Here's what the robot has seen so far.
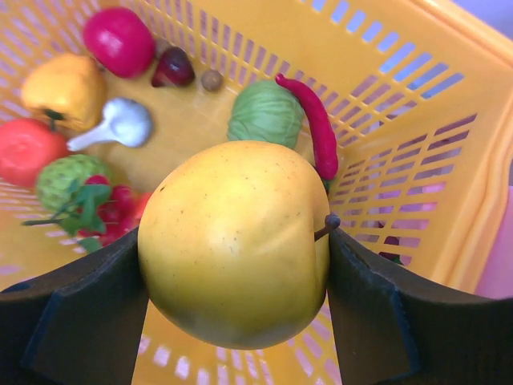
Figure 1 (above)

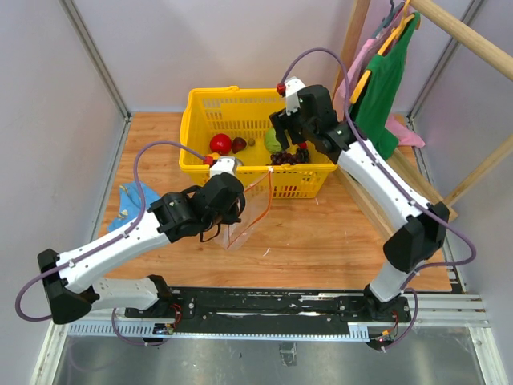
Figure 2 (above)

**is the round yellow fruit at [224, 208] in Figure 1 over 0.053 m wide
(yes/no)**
Yes.

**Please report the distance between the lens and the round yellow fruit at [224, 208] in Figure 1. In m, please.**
0.099 m.

